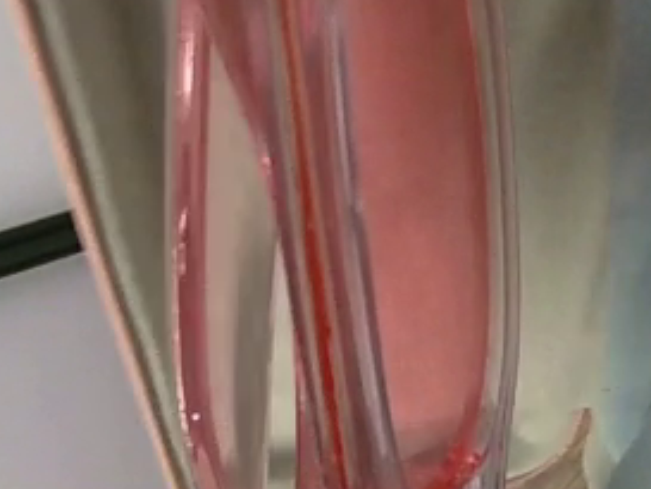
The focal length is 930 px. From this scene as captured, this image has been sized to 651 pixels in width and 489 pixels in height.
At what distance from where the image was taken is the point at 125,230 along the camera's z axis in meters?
0.104

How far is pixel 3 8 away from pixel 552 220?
0.558 meters

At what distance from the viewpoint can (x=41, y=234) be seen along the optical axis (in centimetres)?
81.9

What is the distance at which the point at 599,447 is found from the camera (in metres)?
0.153

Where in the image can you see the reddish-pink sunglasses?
(406, 156)

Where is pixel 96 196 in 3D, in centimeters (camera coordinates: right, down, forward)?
(-2.4, -0.5, 10.1)

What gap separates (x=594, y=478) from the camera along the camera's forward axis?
15.9 cm

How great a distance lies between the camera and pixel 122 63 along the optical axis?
9.4 cm

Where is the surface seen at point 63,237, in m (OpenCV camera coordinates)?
(-0.227, -0.006, 0.822)

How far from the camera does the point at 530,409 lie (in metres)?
0.160

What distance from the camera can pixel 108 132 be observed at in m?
0.096

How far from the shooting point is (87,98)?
0.093 m
